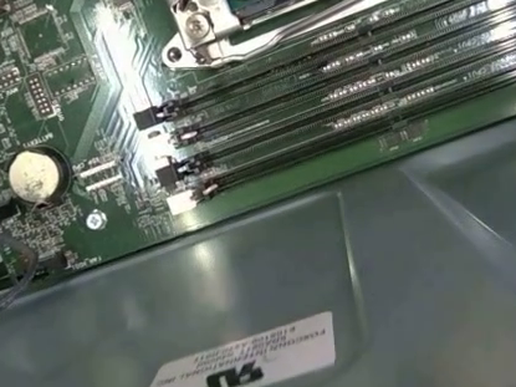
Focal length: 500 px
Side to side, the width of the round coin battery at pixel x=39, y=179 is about 2.3 cm.
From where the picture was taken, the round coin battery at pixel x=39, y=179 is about 18.3 cm away.
